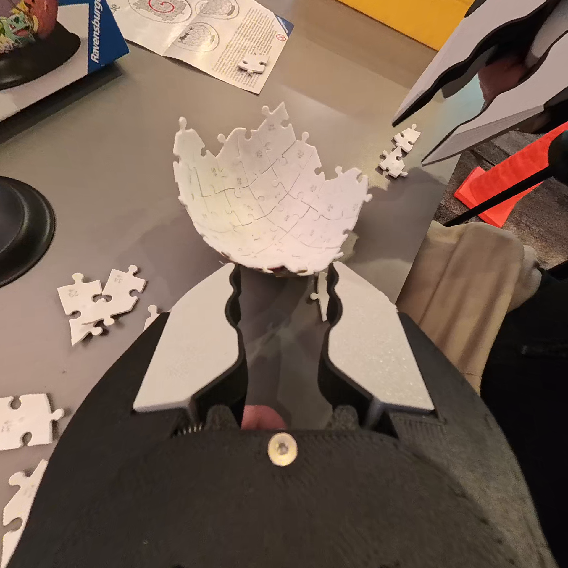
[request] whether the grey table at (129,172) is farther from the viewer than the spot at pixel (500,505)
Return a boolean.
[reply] true
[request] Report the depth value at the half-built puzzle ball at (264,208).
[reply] approx. 7.4 inches
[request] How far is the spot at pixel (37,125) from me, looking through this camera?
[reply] approx. 7.6 inches
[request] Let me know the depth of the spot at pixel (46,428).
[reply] approx. 5.2 inches
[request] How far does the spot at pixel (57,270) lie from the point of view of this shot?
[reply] approx. 6.3 inches
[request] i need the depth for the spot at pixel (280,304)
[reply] approx. 7.2 inches
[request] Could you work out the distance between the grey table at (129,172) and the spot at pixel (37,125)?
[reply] approx. 3.2 inches
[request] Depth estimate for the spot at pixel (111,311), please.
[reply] approx. 6.1 inches
